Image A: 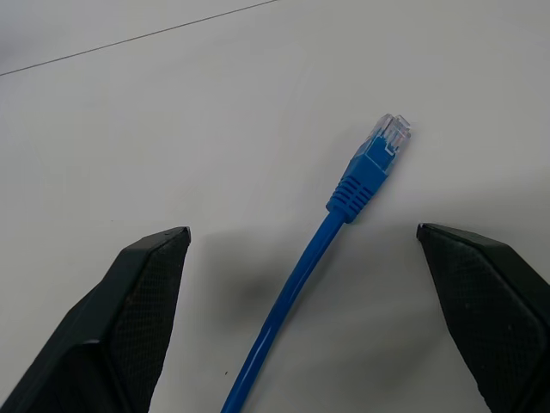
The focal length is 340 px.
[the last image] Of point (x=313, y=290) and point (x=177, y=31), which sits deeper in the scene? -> point (x=177, y=31)
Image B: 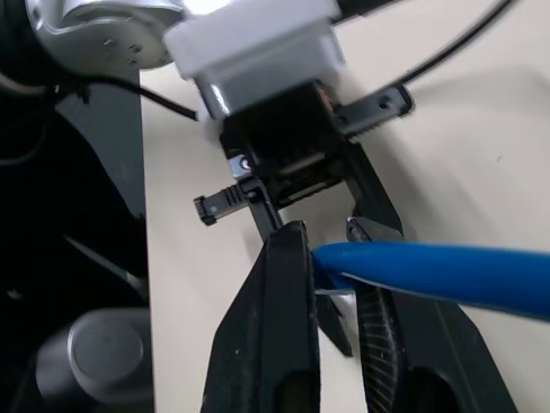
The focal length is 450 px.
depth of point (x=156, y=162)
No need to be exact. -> 0.30 metres
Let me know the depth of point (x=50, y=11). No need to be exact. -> 0.20 metres
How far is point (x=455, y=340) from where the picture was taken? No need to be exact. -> 0.06 metres
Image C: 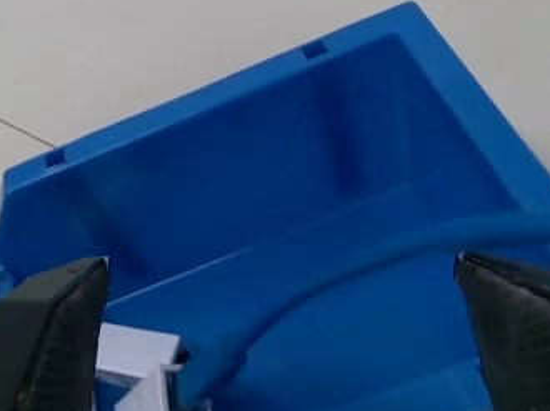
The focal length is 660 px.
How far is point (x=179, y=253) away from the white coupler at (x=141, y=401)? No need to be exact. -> 0.06 metres
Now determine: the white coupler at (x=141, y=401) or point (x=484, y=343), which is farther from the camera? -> the white coupler at (x=141, y=401)
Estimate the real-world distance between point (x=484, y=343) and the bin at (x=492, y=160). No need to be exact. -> 0.08 metres
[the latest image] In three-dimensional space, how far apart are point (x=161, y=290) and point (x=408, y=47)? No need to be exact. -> 0.12 metres
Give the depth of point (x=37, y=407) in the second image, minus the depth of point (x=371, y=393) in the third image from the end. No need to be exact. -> 0.27 metres
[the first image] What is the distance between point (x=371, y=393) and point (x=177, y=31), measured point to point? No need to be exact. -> 0.21 metres
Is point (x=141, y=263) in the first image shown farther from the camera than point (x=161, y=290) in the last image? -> no
